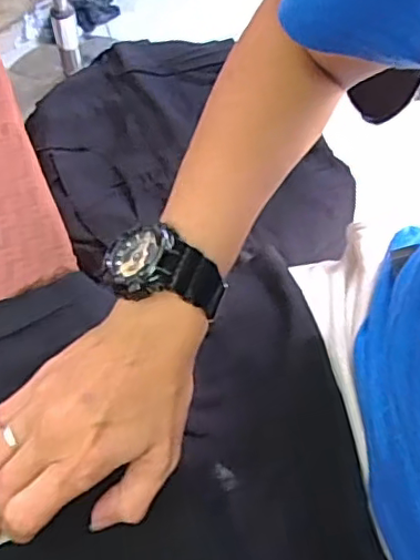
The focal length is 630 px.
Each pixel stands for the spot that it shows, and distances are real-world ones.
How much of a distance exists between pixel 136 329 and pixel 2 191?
21.8 centimetres

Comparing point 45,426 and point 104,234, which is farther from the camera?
point 104,234

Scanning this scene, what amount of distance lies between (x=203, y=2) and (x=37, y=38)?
0.451 meters

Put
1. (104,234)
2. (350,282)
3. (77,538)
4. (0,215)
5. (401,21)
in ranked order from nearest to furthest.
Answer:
(401,21) → (77,538) → (0,215) → (350,282) → (104,234)

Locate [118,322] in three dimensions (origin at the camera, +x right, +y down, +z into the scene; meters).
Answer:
(-0.054, 0.023, 0.371)

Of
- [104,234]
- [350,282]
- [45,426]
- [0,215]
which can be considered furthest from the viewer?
[104,234]

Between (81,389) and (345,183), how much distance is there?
0.440 m

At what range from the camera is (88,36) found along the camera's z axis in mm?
1442

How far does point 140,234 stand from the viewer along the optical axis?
377mm

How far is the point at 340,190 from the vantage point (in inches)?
27.58

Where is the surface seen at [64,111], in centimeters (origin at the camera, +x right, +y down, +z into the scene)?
(-17.6, -20.4, 73.2)

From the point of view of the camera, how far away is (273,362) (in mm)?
529

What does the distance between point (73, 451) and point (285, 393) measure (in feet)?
0.690

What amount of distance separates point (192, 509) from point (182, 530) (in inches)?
0.60

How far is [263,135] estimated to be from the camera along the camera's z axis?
1.236 feet

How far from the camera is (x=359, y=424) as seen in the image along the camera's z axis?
506mm

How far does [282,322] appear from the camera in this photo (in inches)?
21.38

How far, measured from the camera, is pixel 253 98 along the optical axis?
1.221 ft

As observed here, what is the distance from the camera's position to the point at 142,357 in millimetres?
364

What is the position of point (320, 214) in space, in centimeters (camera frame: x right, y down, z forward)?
(12.0, -7.4, 69.9)

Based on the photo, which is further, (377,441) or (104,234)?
(104,234)

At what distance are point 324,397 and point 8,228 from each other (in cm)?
27.8
